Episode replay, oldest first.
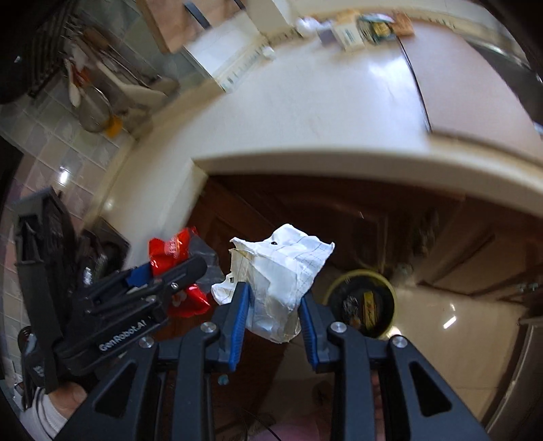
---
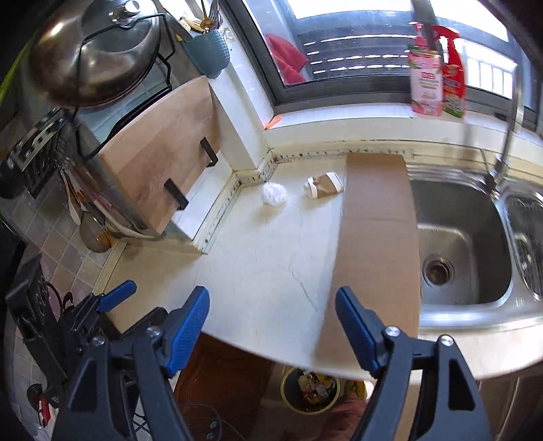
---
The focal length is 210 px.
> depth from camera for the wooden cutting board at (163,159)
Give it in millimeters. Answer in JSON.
{"answer_mm": 335}
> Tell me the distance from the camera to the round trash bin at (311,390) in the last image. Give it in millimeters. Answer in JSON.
{"answer_mm": 733}
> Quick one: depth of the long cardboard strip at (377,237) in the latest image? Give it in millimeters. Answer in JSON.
{"answer_mm": 362}
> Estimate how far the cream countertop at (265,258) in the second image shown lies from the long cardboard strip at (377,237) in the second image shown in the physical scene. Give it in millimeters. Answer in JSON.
{"answer_mm": 234}
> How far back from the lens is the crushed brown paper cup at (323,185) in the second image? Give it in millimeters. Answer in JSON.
{"answer_mm": 482}
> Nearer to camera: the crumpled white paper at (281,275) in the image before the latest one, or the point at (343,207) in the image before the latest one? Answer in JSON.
{"answer": "crumpled white paper at (281,275) in the image before the latest one"}
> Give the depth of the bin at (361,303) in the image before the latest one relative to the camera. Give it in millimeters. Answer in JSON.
{"answer_mm": 719}
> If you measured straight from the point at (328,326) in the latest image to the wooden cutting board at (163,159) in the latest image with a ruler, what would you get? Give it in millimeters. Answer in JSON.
{"answer_mm": 413}
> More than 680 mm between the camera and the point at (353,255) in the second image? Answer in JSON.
{"answer": false}
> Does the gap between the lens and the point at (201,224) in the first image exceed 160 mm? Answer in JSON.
{"answer": true}
